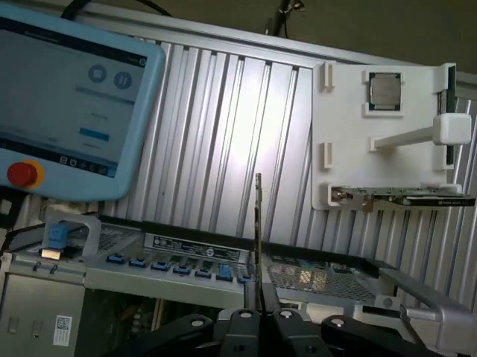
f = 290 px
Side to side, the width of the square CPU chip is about 4.4 centimeters.
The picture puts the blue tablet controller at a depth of 38.1 centimeters.
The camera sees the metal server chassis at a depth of 42.2 centimeters.
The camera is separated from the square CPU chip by 40.4 centimeters.
